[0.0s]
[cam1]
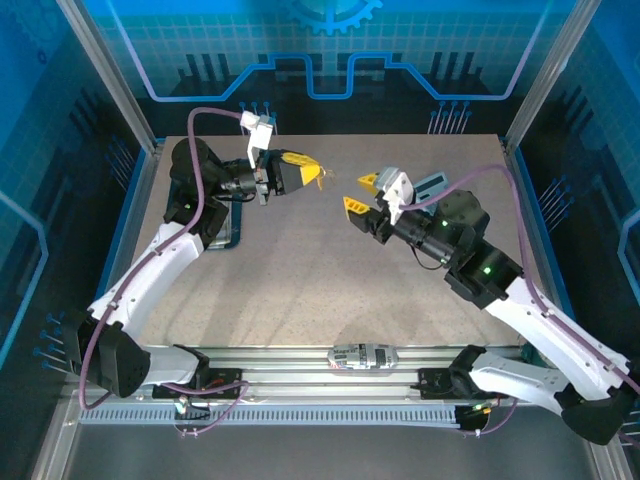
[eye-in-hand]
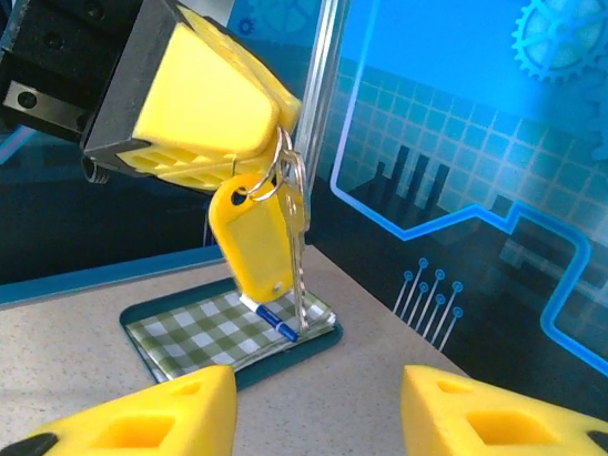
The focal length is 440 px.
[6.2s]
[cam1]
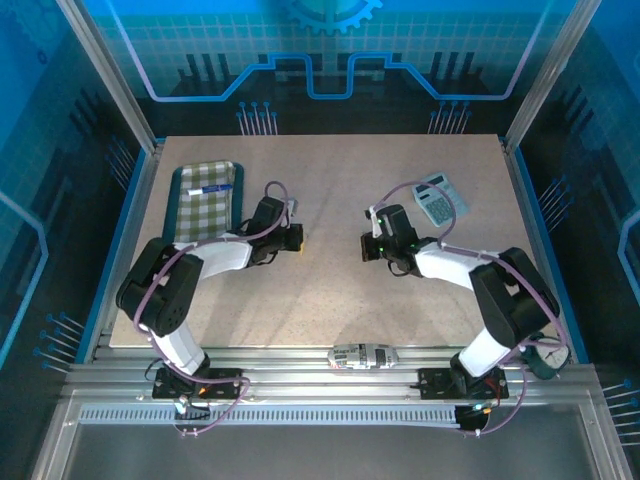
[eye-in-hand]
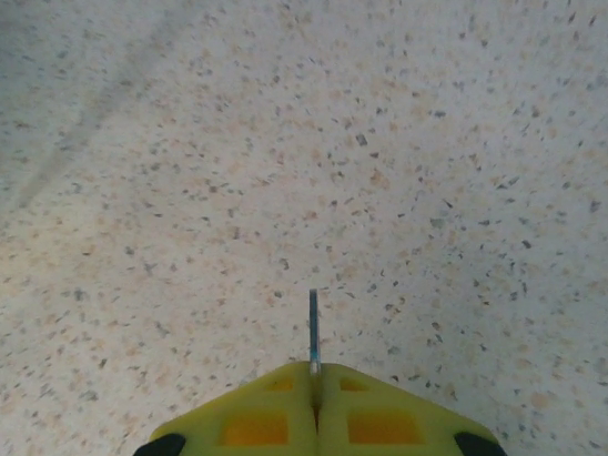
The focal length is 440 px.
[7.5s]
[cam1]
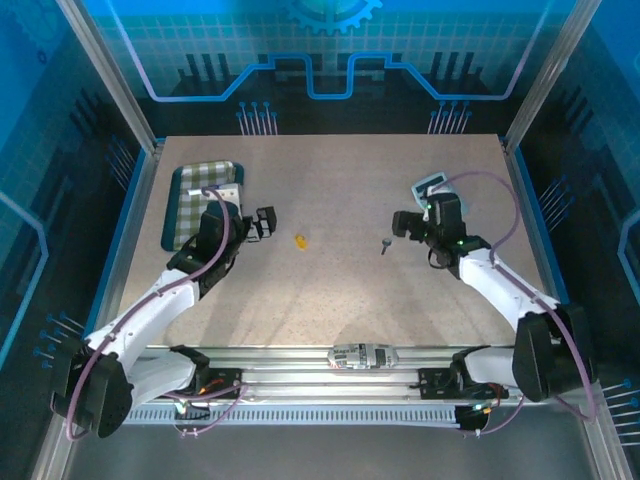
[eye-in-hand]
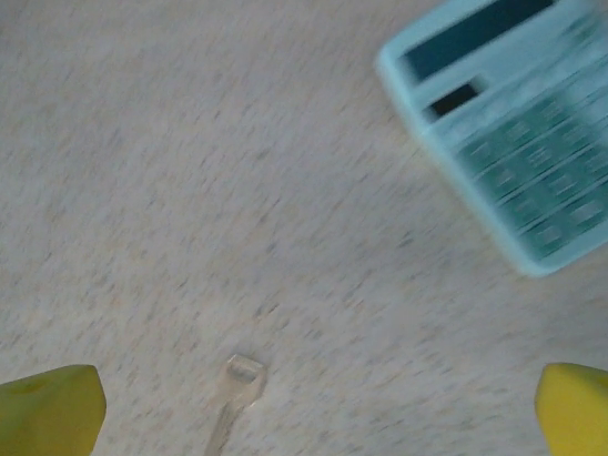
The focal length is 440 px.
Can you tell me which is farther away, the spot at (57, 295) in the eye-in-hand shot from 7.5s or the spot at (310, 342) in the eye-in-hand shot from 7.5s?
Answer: The spot at (57, 295) in the eye-in-hand shot from 7.5s is the more distant one.
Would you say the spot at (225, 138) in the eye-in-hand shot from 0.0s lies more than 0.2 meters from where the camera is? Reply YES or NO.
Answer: NO
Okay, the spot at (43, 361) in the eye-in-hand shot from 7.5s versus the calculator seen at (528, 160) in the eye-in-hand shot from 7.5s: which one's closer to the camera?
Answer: It looks like the calculator seen at (528, 160) in the eye-in-hand shot from 7.5s is nearer.
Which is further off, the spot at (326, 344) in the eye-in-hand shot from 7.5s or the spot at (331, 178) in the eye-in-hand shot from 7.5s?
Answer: It would be the spot at (331, 178) in the eye-in-hand shot from 7.5s.
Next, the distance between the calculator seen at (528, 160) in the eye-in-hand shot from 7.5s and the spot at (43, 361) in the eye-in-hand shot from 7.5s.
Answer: roughly 0.281 meters
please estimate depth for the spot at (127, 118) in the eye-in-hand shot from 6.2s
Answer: Its depth is about 0.187 meters.
